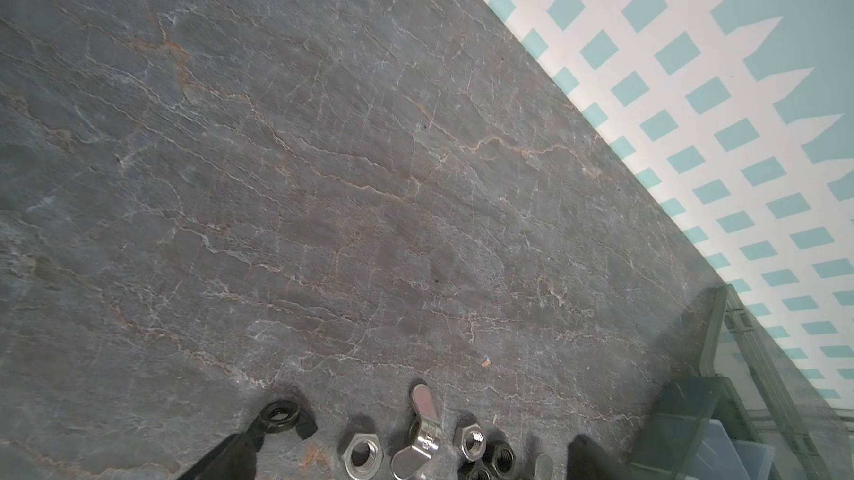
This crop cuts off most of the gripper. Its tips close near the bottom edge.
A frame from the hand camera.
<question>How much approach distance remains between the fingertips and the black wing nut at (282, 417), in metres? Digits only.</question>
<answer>0.06</answer>
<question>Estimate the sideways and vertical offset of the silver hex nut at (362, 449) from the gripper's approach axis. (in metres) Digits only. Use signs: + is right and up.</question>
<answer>[-0.03, -0.09]</answer>
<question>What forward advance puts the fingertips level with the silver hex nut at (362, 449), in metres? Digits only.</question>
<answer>0.07</answer>
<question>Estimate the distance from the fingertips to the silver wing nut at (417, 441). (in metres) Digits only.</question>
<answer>0.12</answer>
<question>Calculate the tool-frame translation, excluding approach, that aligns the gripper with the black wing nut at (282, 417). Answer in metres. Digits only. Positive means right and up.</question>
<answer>[-0.07, -0.06]</answer>
